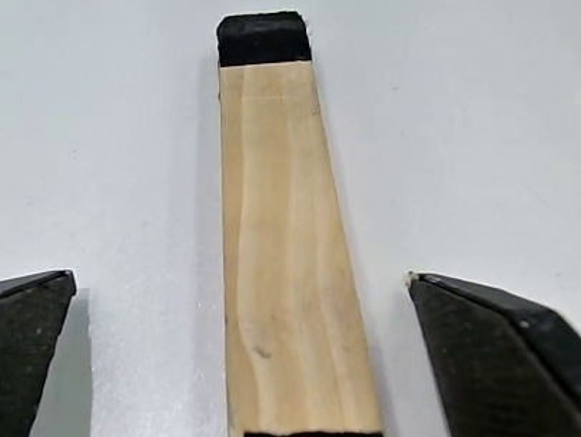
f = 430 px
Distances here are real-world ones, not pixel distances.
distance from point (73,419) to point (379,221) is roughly 3.5 inches
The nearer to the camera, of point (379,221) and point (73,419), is point (73,419).
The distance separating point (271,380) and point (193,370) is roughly 1.1 inches.
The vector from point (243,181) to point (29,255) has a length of 2.3 inches.
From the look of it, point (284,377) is 3.0 inches from the camera.
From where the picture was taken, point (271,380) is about 3.0 inches away.
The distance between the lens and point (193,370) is 3.7 inches.
